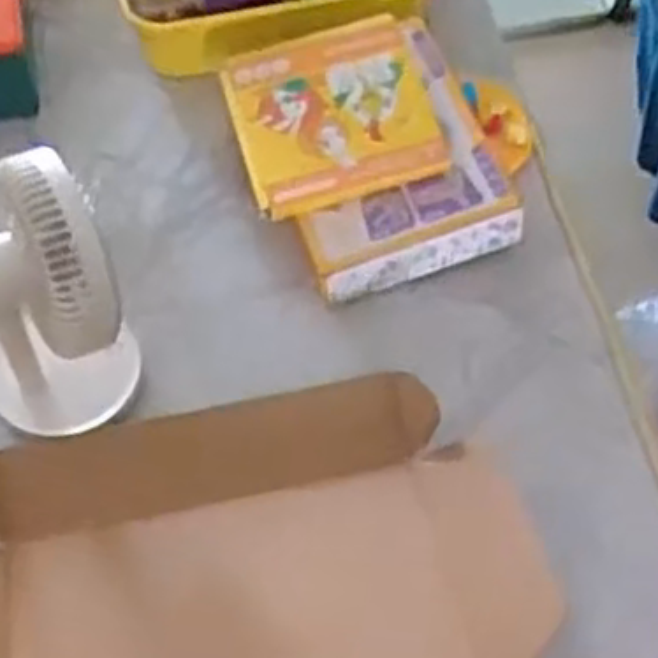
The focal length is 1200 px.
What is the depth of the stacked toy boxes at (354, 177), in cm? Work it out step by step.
Endpoints: (327, 30), (417, 280)
Physical size ~ 25.7 cm
Size in pixels = sqrt((417 - 327)**2 + (280 - 30)**2) = 266 px
Depth = focal length * physical size / size in pixels = 1200 * 25.7 / 266 = 115.9 cm
